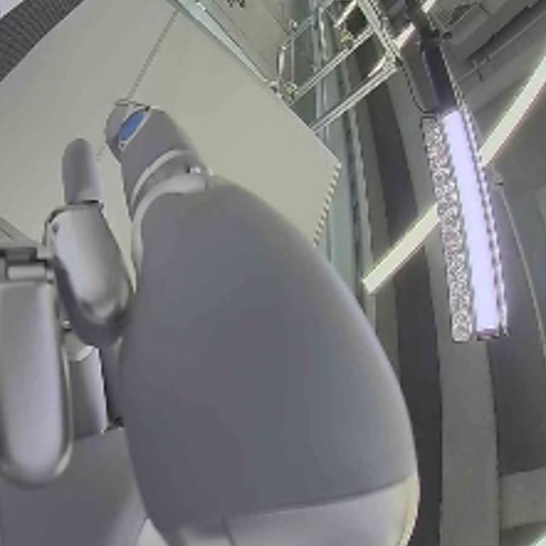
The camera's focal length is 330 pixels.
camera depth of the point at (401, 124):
2531 millimetres
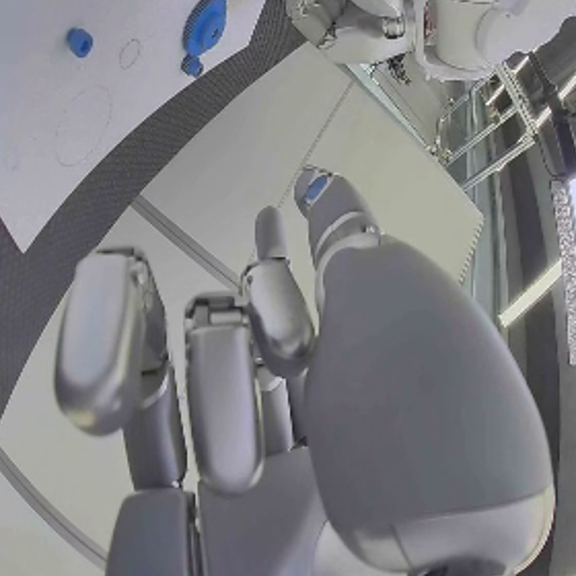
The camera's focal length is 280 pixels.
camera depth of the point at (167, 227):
954 millimetres
